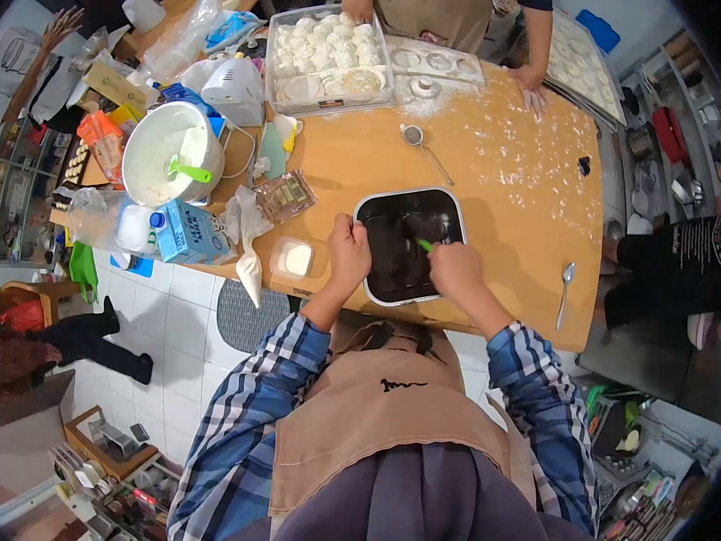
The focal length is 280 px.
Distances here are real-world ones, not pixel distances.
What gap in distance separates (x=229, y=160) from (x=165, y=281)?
43.56 inches

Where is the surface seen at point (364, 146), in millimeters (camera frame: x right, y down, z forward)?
(10, -264, 552)

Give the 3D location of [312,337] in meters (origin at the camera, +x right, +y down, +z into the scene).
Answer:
(-0.064, 0.091, 0.362)

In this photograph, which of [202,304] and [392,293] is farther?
[202,304]

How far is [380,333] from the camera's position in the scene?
1.516 ft

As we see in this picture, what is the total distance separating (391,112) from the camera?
1.804 ft

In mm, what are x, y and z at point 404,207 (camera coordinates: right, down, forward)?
(94, -132, 570)

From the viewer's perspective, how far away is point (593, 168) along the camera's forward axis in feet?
1.770

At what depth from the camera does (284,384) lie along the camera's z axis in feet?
1.037

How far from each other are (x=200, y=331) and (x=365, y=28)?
4.896 ft

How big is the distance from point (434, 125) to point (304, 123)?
29.3cm

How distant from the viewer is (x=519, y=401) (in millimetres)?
285

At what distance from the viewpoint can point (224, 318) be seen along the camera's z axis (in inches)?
32.28

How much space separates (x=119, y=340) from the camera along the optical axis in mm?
1198

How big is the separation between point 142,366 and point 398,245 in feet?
5.240

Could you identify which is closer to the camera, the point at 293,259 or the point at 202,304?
the point at 293,259

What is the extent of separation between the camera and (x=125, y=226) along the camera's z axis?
1.109 feet

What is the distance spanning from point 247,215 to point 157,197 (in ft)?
0.690

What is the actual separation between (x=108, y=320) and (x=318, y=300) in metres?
1.809

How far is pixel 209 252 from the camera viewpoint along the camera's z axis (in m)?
0.440
